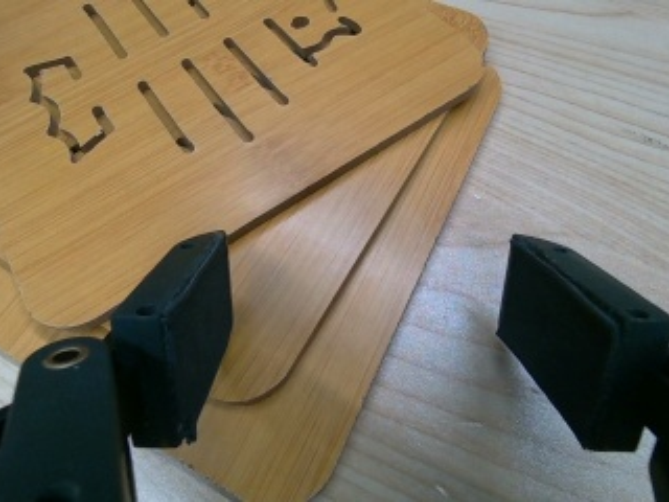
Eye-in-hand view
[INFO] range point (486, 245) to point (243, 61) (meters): 0.092
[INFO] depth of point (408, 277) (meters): 0.114
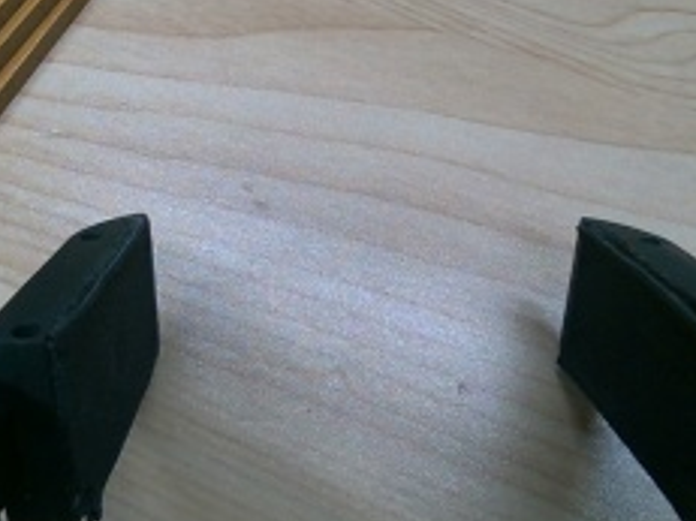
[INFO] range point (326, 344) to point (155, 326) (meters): 0.028
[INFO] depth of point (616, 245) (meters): 0.085
